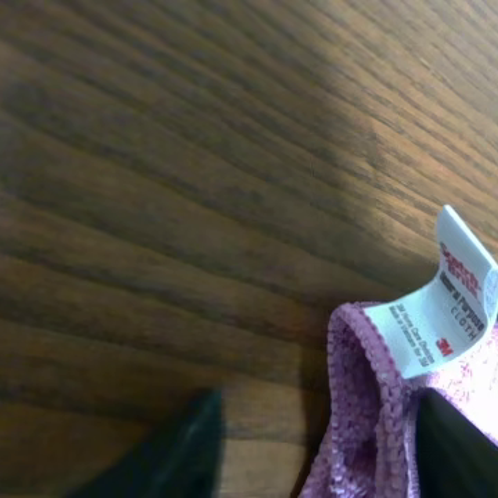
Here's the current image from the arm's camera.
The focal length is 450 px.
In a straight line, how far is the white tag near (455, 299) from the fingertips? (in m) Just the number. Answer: 0.041
